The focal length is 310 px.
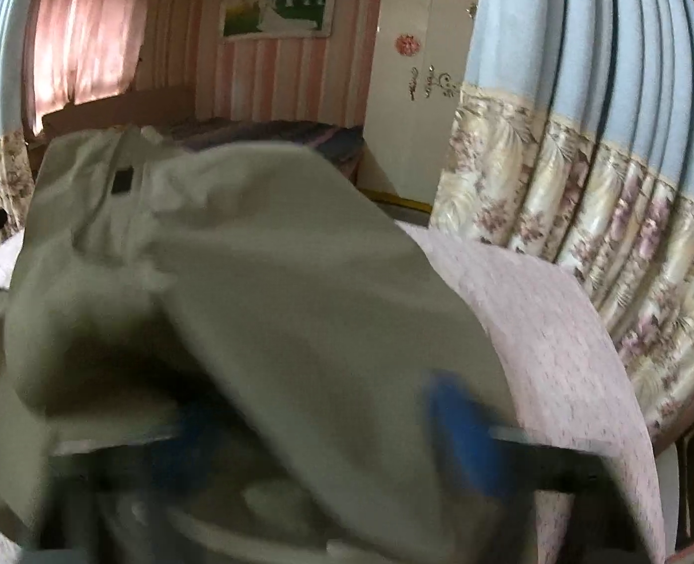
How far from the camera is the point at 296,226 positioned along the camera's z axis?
16.4 cm

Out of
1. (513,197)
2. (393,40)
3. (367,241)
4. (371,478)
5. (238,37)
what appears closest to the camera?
(371,478)

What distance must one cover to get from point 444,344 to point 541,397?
0.519 ft

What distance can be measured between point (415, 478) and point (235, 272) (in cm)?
10.6

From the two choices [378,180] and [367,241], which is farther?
[378,180]

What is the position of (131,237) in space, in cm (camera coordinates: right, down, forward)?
(-9.6, -2.1, 11.1)

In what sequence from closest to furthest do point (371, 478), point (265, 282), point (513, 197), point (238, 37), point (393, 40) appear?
1. point (371, 478)
2. point (265, 282)
3. point (513, 197)
4. point (393, 40)
5. point (238, 37)

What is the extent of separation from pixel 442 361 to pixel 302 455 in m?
0.081

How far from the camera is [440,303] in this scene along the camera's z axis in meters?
0.170

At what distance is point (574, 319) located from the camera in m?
0.322

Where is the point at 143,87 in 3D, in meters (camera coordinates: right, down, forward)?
(-2.107, -2.075, 2.195)

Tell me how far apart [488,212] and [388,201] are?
2.250 meters

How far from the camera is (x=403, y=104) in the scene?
7.084ft

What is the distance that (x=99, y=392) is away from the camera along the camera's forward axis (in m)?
0.088

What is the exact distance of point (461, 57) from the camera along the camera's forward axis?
5.966 feet

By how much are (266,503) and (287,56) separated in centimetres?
351.3

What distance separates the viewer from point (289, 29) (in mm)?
2339

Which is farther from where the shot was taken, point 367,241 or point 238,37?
point 238,37

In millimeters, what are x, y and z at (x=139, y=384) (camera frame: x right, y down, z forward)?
(-84, 41, 98)

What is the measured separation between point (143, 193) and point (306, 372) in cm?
13.5

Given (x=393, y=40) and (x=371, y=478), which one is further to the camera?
(x=393, y=40)

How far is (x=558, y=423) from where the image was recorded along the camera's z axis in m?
0.195

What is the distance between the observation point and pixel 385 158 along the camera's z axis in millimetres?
2445
